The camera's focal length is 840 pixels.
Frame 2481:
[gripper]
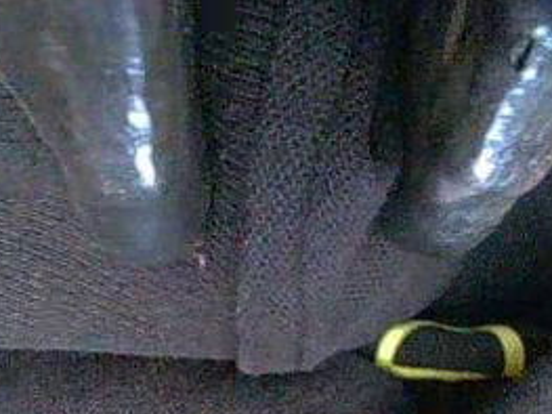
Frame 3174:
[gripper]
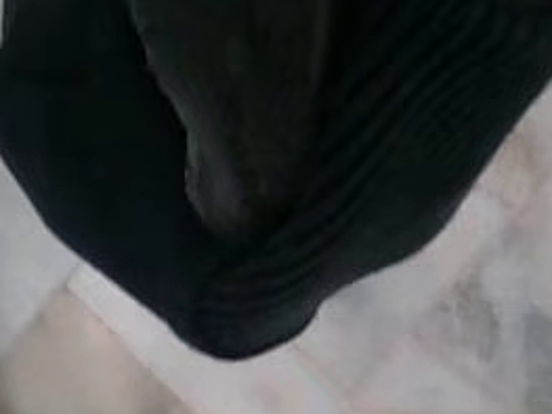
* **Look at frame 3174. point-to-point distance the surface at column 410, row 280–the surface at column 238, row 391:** 18.3 centimeters
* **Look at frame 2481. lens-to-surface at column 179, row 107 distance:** 6.9 centimeters
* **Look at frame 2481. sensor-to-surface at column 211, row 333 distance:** 10.3 centimeters
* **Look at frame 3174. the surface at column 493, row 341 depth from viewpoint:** 73.6 centimeters
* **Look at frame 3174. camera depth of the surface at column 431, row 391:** 74.7 centimeters
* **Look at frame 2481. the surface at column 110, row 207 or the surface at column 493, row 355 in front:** the surface at column 110, row 207
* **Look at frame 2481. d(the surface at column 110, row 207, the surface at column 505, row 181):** 3.5 centimeters
